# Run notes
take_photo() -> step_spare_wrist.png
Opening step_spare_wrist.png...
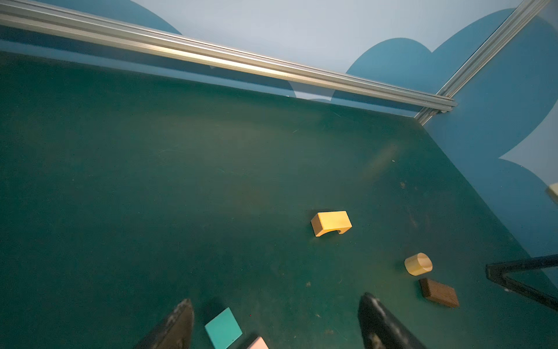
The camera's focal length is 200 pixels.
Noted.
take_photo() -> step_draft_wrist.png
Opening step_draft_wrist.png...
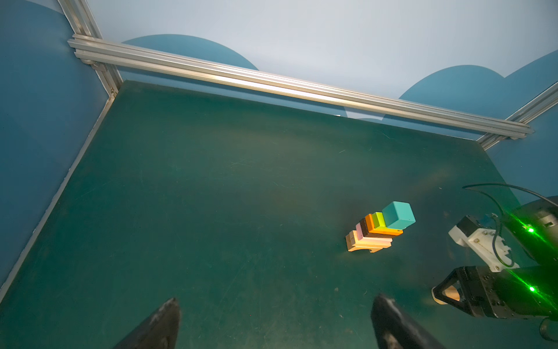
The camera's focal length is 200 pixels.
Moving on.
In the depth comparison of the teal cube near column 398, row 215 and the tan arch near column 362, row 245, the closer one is the teal cube.
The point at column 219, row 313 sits 30.1 centimetres from the camera.
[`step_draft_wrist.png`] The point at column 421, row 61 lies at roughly 48.5 centimetres from the camera.
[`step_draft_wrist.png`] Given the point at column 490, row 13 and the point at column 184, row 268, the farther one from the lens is the point at column 490, row 13.
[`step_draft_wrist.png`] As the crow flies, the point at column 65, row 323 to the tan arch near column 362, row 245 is 46.4 centimetres.
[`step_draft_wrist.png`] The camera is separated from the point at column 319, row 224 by 40.8 centimetres.
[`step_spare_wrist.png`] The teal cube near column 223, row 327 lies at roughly 20.9 centimetres from the camera.
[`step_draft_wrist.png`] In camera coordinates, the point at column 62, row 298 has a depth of 27.2 centimetres.
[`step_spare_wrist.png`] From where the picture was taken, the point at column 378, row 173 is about 48.8 centimetres away.
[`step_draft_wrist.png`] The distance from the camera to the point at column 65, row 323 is 26.1 centimetres.
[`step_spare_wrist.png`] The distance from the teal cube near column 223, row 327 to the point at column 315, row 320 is 12.9 centimetres.
